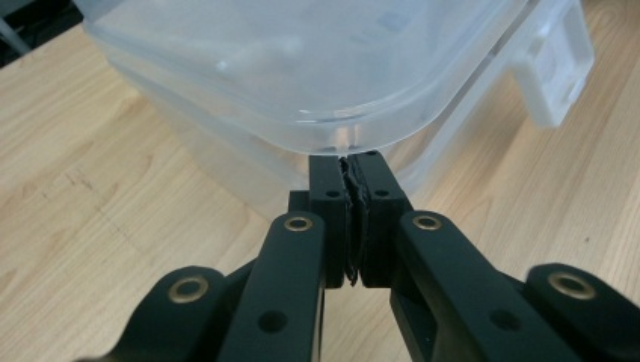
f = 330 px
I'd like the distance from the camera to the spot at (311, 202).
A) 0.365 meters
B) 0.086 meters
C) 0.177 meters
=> B
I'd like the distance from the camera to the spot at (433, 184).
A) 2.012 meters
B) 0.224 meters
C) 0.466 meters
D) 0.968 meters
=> B
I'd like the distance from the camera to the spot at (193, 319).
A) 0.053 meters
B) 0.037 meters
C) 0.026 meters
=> A
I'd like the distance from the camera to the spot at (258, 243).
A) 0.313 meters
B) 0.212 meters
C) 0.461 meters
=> B
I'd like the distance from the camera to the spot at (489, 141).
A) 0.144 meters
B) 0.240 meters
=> B
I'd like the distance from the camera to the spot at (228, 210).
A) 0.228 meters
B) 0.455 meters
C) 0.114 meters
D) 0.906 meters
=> A
